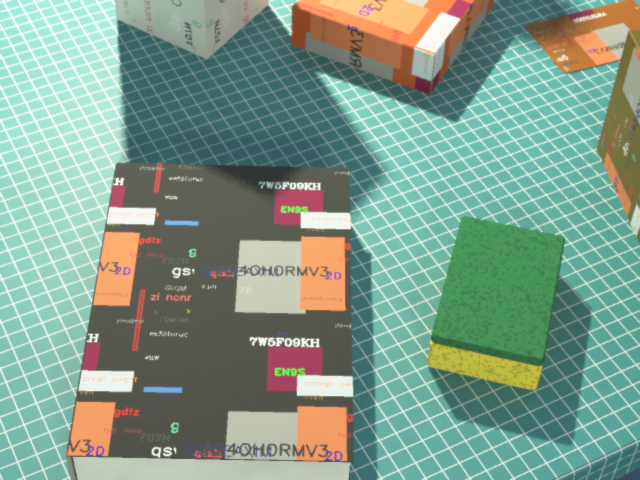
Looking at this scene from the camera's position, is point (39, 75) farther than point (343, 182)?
Yes

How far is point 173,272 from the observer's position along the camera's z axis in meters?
0.63

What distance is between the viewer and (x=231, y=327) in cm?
60.3

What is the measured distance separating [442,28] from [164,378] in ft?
1.03

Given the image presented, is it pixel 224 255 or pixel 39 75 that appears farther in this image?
pixel 39 75

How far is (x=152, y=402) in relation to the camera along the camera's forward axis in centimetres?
57.1

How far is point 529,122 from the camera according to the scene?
761 millimetres

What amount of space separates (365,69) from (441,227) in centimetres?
14.1

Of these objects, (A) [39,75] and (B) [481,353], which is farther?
(A) [39,75]

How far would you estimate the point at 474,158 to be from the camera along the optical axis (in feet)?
2.42

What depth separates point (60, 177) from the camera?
71.7cm

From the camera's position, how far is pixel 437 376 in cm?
62.8

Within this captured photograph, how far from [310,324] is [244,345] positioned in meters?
0.04

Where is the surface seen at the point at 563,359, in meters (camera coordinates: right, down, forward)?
(0.127, 0.062, 0.637)

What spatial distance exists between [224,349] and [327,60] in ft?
0.88

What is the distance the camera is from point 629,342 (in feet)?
2.12

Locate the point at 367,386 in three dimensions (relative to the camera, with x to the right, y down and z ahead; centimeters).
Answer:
(2.4, 7.4, 62.2)
